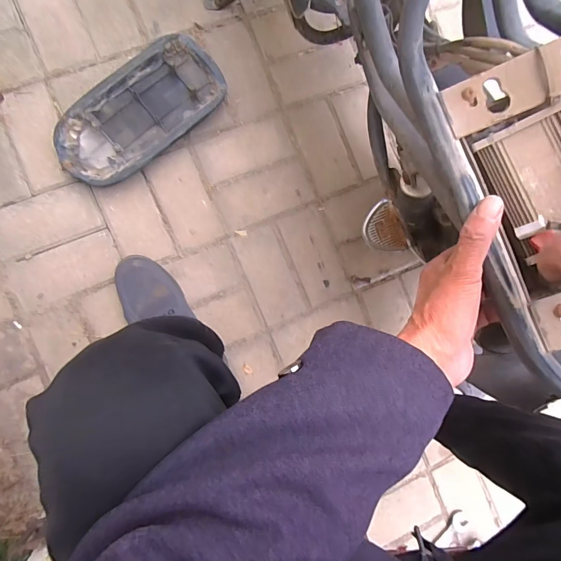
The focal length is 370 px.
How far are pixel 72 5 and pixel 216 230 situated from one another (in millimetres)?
510

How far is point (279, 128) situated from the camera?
0.76m

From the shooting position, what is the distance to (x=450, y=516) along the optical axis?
775 mm

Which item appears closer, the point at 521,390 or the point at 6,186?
the point at 521,390

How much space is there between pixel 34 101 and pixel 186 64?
29.2 centimetres

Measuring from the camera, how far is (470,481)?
78.4cm

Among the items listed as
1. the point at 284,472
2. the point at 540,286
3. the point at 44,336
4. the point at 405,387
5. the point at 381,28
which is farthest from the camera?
the point at 44,336

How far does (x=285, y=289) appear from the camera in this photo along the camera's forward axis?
0.74m

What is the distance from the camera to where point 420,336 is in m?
0.27

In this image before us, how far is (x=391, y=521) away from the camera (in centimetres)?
75.1

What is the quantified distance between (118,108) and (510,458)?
842 mm

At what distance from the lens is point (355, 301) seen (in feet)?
2.50

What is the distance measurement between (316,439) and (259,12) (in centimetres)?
84.0

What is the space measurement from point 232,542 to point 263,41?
847 mm

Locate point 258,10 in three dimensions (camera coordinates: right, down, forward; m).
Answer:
(-0.046, -0.554, 0.753)

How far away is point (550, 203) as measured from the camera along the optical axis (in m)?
0.28

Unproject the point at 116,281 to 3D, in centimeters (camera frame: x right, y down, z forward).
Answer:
(-29.9, 0.1, 67.1)

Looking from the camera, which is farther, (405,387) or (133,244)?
(133,244)

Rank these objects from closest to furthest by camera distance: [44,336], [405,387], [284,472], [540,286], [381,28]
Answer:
[284,472] → [405,387] → [540,286] → [381,28] → [44,336]

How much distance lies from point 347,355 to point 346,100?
68.0 cm

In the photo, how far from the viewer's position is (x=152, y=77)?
0.69 m

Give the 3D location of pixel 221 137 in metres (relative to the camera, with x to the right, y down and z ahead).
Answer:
(-0.117, -0.287, 0.734)

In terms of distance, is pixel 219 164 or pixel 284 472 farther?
pixel 219 164
